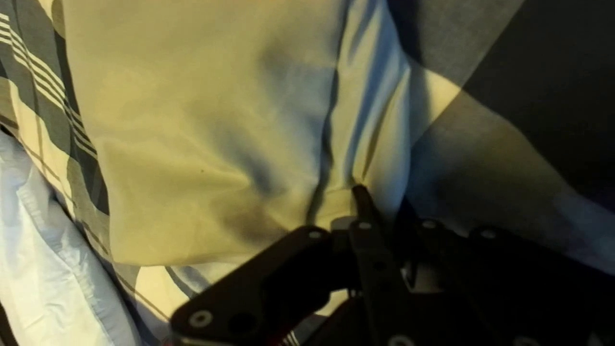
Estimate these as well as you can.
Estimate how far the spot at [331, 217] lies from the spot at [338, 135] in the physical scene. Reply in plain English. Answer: The spot at [338, 135] and the spot at [331, 217] sit about 42 mm from each other.
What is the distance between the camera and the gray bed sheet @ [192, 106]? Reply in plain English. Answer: The gray bed sheet @ [192, 106] lies at roughly 153 mm from the camera.
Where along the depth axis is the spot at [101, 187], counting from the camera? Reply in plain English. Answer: In this image, the depth of the spot at [101, 187] is roughly 369 mm.
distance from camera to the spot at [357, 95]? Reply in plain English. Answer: The camera is separated from the spot at [357, 95] by 136 mm.
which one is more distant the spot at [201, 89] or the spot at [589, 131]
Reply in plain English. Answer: Looking at the spot at [201, 89] and the spot at [589, 131], the one further back is the spot at [201, 89].
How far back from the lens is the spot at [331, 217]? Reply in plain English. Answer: The spot at [331, 217] is at a depth of 166 mm.
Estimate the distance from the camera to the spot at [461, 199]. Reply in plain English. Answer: The camera sees the spot at [461, 199] at a depth of 147 mm.
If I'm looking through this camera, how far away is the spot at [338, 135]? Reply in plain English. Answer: The distance between the camera and the spot at [338, 135] comes out to 147 mm.
